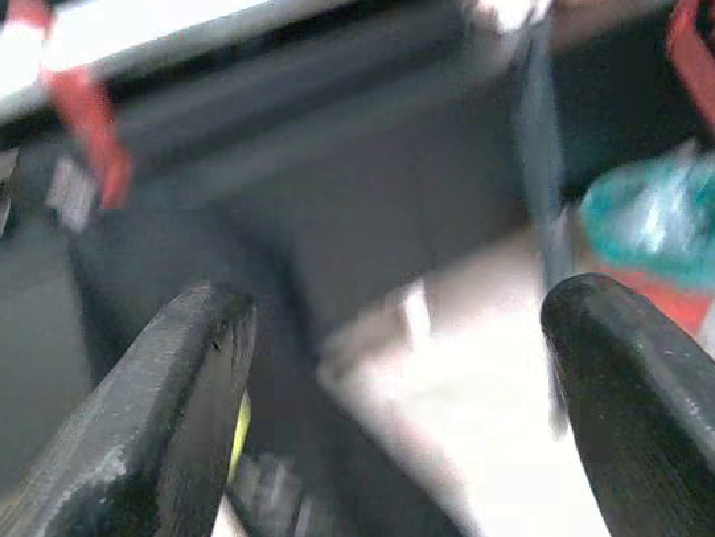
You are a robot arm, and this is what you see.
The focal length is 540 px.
The camera sees point <598, 466> at a depth of 81 millimetres.
The estimated depth of point <342, 200> from the camera is 874 millimetres.
The z-distance from the camera to point <628, 240> is 1022 millimetres.
